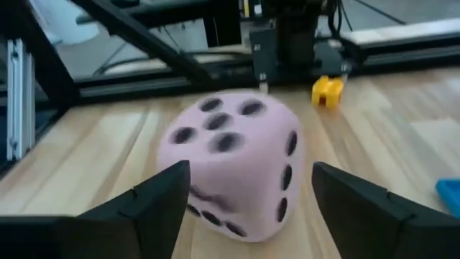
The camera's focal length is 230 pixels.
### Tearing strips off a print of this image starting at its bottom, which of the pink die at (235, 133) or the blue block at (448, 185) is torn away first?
the blue block

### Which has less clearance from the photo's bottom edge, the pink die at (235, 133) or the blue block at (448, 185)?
the blue block

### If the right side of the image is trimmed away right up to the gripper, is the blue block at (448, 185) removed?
yes

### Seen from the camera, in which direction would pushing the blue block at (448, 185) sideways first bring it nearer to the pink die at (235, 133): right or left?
left

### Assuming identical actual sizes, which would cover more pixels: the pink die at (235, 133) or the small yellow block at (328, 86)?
the pink die

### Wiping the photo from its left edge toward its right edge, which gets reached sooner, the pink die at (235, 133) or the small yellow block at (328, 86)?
the pink die

